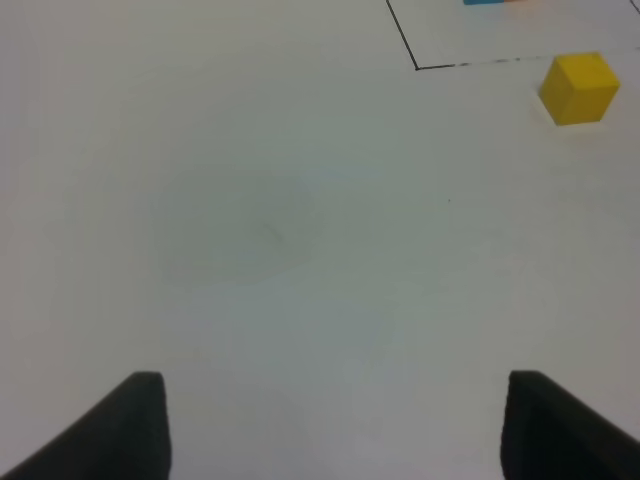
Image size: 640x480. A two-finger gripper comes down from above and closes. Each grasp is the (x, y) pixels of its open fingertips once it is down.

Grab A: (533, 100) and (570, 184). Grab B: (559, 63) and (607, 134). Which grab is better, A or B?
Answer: B

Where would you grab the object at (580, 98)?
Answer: [[526, 100], [623, 96]]

